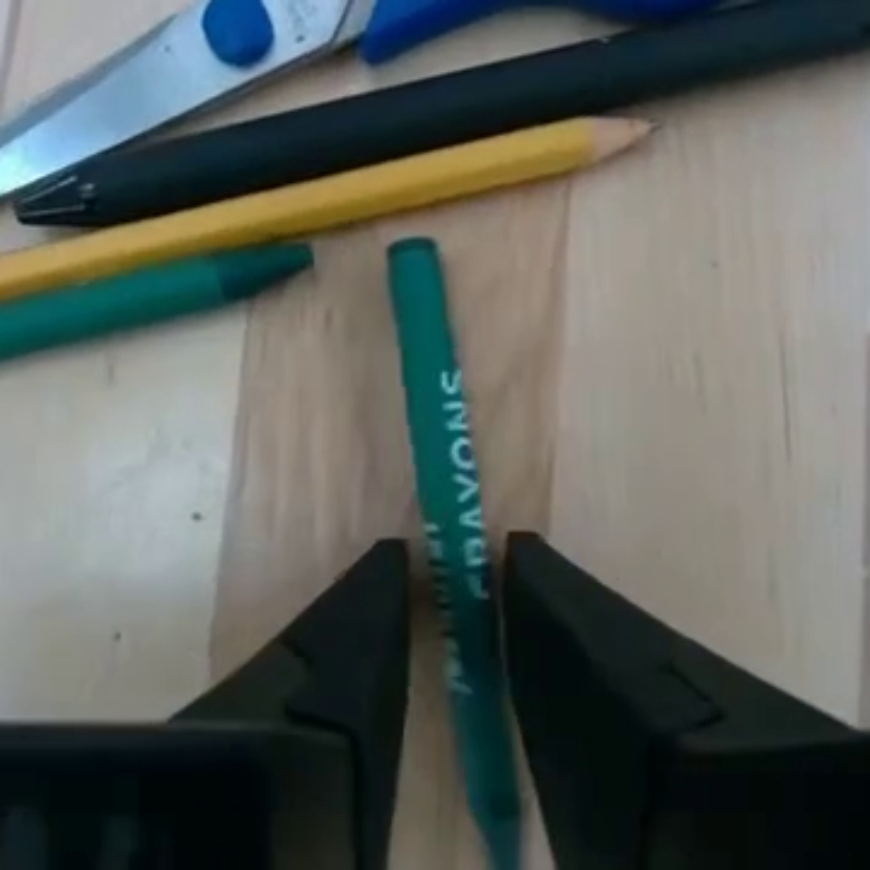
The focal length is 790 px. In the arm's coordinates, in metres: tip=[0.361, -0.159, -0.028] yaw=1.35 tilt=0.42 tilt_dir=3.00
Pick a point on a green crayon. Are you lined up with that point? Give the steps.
Green crayon: pixel (431, 436)
Going straight down, the gripper lands at: (462, 579)
Error right in the picture: about -0.004 m
Error up in the picture: about 0.019 m
Picture right, in the arm's axes = (cos(yaw), sin(yaw)) = (cos(1.35), sin(1.35)) = (0.219, 0.976)
Picture up, in the arm's axes = (-sin(yaw), cos(yaw)) = (-0.976, 0.219)
Move = error right * picture right + error up * picture up = -0.004 * (0.219, 0.976) + 0.019 * (-0.976, 0.219) = (-0.019, 0.000) m
Goal = tip + move = (0.361, -0.159) + (-0.019, 0.000) = (0.342, -0.159) m
Distance to move = sqrt((-0.019)^2 + 0.000^2) = 0.019 m
Lined up (within 0.02 m)? 0.019 < 0.02, so yes
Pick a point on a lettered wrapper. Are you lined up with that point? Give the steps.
Lettered wrapper: pixel (450, 523)
Going straight down, the gripper lands at: (462, 579)
Error right in the picture: about -0.002 m
Error up in the picture: about 0.009 m
Picture right, in the arm's axes = (cos(yaw), sin(yaw)) = (cos(1.35), sin(1.35)) = (0.219, 0.976)
Picture up, in the arm's axes = (-sin(yaw), cos(yaw)) = (-0.976, 0.219)
Move = error right * picture right + error up * picture up = -0.002 * (0.219, 0.976) + 0.009 * (-0.976, 0.219) = (-0.009, 0.000) m
Goal = tip + move = (0.361, -0.159) + (-0.009, 0.000) = (0.352, -0.159) m
Distance to move = sqrt((-0.009)^2 + 0.000^2) = 0.009 m
Lined up (within 0.02 m)? 0.009 < 0.02, so yes
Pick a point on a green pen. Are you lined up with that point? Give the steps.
Green pen: pixel (1, 339)
Going straight down, the gripper lands at: (462, 579)
Error right in the picture: about -0.055 m
Error up in the picture: about 0.031 m
Picture right, in the arm's axes = (cos(yaw), sin(yaw)) = (cos(1.35), sin(1.35)) = (0.219, 0.976)
Picture up, in the arm's axes = (-sin(yaw), cos(yaw)) = (-0.976, 0.219)
Move = error right * picture right + error up * picture up = -0.055 * (0.219, 0.976) + 0.031 * (-0.976, 0.219) = (-0.042, -0.047) m
Goal = tip + move = (0.361, -0.159) + (-0.042, -0.047) = (0.319, -0.206) m
Distance to move = sqrt((-0.042)^2 + (-0.047)^2) = 0.063 m
Lined up (within 0.02 m)? 0.063 >= 0.02, so no
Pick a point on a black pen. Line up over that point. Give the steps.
Black pen: pixel (482, 97)
Going straight down, the gripper lands at: (462, 579)
Error right in the picture: about 0.002 m
Error up in the picture: about 0.059 m
Picture right, in the arm's axes = (cos(yaw), sin(yaw)) = (cos(1.35), sin(1.35)) = (0.219, 0.976)
Picture up, in the arm's axes = (-sin(yaw), cos(yaw)) = (-0.976, 0.219)
Move = error right * picture right + error up * picture up = 0.002 * (0.219, 0.976) + 0.059 * (-0.976, 0.219) = (-0.057, 0.015) m
Goal = tip + move = (0.361, -0.159) + (-0.057, 0.015) = (0.304, -0.144) m
Distance to move = sqrt((-0.057)^2 + 0.015^2) = 0.059 m
Already lined up (within 0.02 m)? 0.059 >= 0.02, so no
